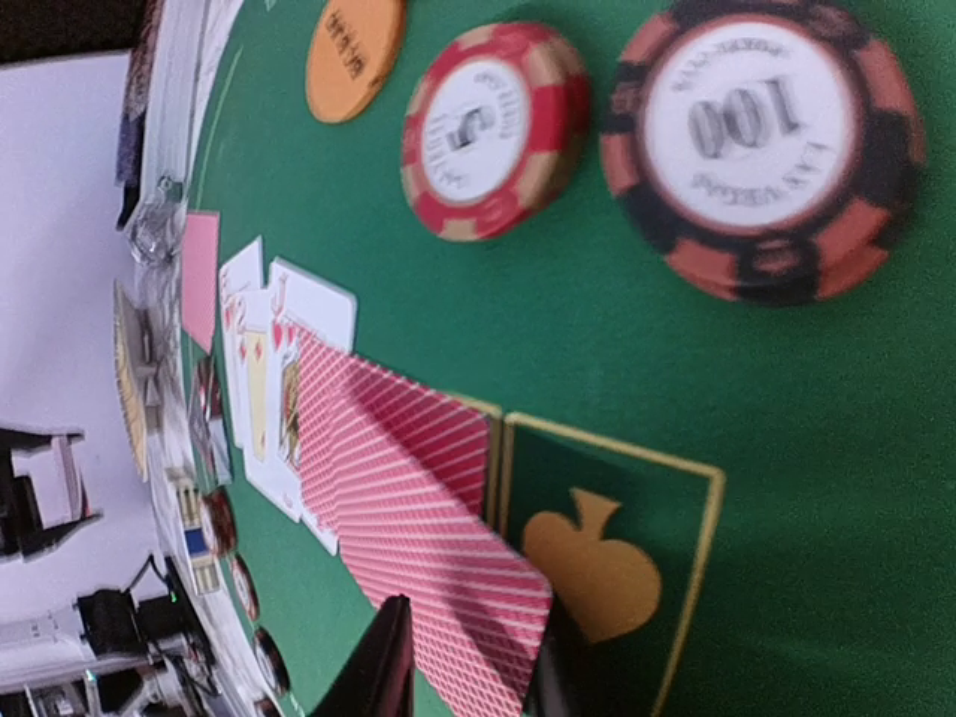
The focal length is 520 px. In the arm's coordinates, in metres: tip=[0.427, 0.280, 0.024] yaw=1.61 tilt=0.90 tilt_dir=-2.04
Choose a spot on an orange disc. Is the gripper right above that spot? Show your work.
Orange disc: pixel (356, 41)
Spot straight below the gripper: (475, 613)
Gap right in the image ≈ -0.048 m
Gap up in the image ≈ 0.137 m
Image right, in the arm's axes = (cos(yaw), sin(yaw)) = (cos(1.61), sin(1.61)) = (-0.039, 0.999)
Image up, in the arm's axes = (-sin(yaw), cos(yaw)) = (-0.999, -0.039)
Move = gap right × image right + gap up × image up = -0.048 × (-0.039, 0.999) + 0.137 × (-0.999, -0.039) = (-0.135, -0.053) m
New position = tip + move = (0.427, 0.280) + (-0.135, -0.053) = (0.292, 0.227) m
Length of the move = √((-0.135)² + (-0.053)²) = 0.145 m
Lined up (within 0.02 m)? 0.145 ≥ 0.02, so no
